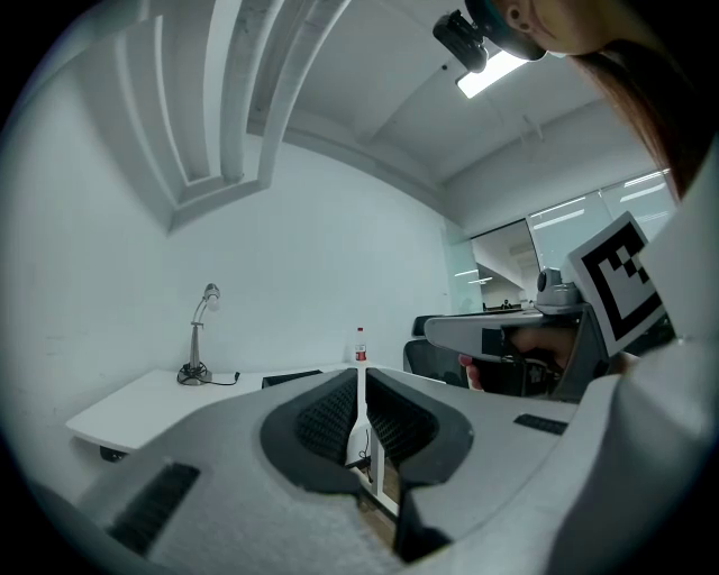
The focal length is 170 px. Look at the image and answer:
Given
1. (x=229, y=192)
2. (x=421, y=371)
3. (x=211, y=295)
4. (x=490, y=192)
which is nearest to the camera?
(x=211, y=295)

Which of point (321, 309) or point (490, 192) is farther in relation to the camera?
point (490, 192)

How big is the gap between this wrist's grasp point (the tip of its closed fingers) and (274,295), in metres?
0.910

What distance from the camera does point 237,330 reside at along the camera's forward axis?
74.3cm

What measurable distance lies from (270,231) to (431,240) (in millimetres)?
1675

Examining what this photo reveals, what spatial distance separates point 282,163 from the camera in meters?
1.033

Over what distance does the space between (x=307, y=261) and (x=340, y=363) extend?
0.676 meters

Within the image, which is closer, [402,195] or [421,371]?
[421,371]

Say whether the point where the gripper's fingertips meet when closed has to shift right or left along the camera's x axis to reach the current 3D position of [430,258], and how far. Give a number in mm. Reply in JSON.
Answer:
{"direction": "right", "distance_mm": 760}

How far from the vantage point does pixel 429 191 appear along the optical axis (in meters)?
2.422

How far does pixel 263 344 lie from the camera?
0.799 m

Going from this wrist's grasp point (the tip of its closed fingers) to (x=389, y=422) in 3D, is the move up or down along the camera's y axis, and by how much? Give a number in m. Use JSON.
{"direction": "down", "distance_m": 0.020}

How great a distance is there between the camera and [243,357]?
73.0 cm

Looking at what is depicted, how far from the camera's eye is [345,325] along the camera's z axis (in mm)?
1081

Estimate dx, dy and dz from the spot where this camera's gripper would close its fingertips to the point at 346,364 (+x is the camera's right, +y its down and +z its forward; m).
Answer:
(-0.094, 0.421, 0.867)

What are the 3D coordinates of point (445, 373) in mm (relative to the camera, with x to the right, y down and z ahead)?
(722, 741, 1266)

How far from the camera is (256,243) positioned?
0.871 metres

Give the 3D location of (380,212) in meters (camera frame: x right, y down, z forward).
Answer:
(0.178, -0.675, 1.464)

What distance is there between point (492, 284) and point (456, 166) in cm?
380.4

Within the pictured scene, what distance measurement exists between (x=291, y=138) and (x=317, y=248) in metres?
1.277

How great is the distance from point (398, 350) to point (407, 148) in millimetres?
2756

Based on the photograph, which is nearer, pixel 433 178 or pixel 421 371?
pixel 421 371

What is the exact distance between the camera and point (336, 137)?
1.567 m

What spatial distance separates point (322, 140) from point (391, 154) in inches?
41.46

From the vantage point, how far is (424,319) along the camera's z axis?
1455 millimetres

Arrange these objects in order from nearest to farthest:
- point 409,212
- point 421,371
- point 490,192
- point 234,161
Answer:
point 234,161
point 421,371
point 409,212
point 490,192

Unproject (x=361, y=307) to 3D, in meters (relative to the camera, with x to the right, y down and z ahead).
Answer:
(0.003, 0.142, 1.170)
